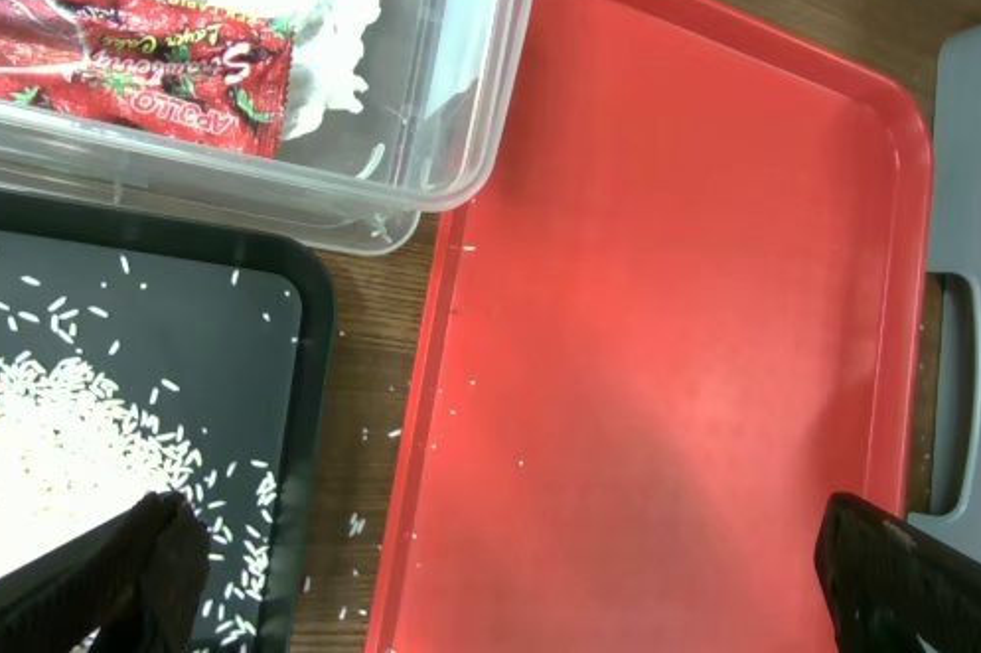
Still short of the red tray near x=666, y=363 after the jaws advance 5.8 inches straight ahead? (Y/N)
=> Y.
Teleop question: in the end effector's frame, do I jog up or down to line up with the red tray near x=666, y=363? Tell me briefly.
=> Shift down.
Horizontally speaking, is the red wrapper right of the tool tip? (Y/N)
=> N.
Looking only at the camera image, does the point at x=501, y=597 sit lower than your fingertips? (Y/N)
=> Y.
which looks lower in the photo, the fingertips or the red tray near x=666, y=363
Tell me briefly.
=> In the photo, the fingertips appear lower than the red tray near x=666, y=363.
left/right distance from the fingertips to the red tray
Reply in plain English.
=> 3.1 inches to the right to line up with the red tray.
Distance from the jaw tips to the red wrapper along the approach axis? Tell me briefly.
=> The red wrapper is 6.4 inches ahead.
